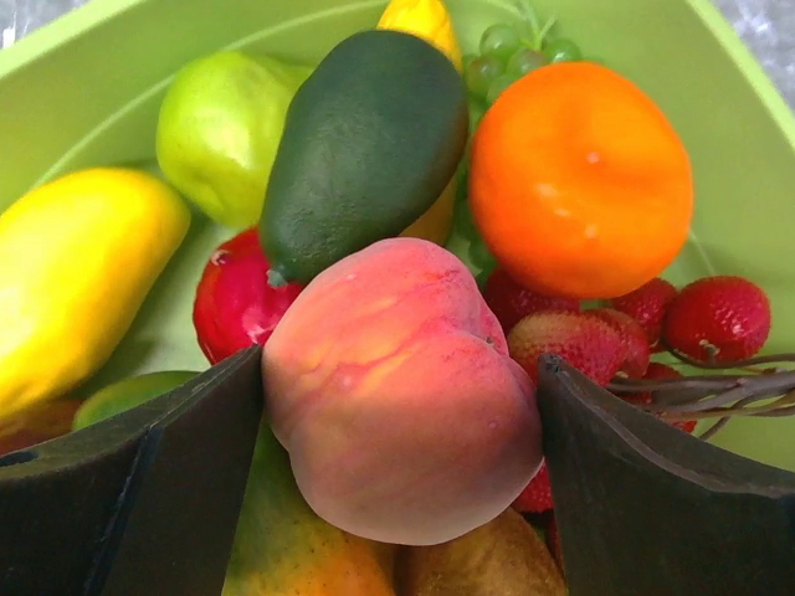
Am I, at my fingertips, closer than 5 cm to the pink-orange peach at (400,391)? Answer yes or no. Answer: yes
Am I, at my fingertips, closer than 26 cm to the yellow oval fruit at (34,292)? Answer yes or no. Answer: yes
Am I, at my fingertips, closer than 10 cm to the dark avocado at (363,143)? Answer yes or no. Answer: yes
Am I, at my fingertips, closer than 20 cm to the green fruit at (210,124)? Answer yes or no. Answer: yes
